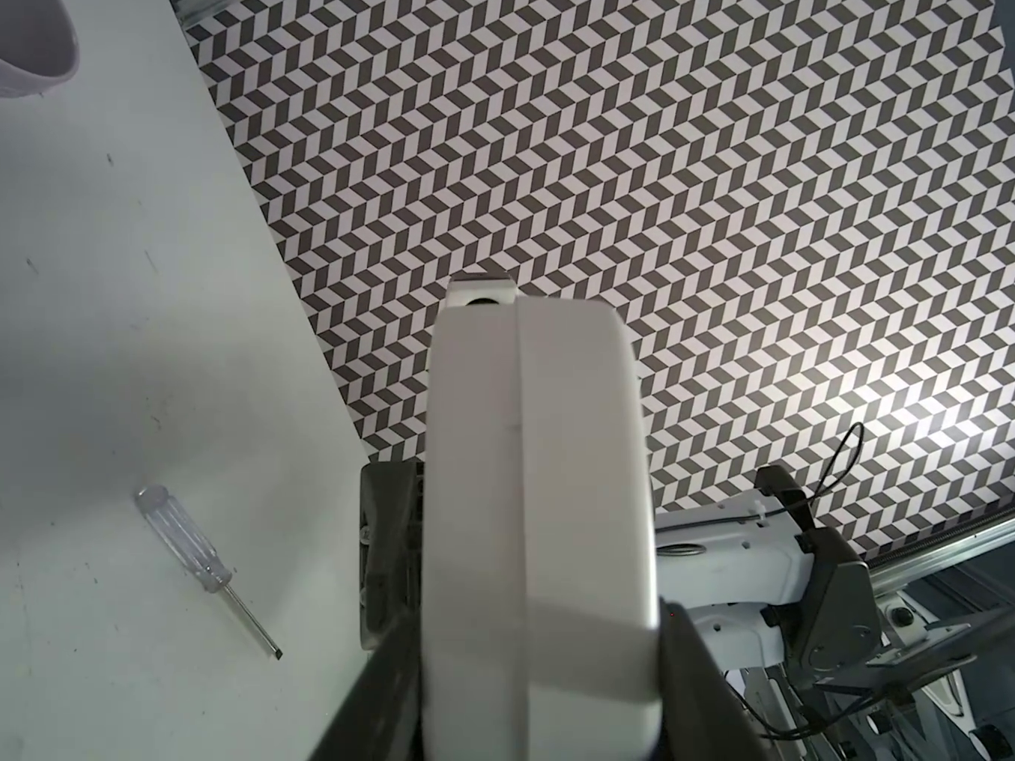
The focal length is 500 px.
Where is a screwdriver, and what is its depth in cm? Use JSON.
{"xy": [165, 515], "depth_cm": 31.9}
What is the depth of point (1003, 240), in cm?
64.4
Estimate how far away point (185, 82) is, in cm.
57.2
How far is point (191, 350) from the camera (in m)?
0.403
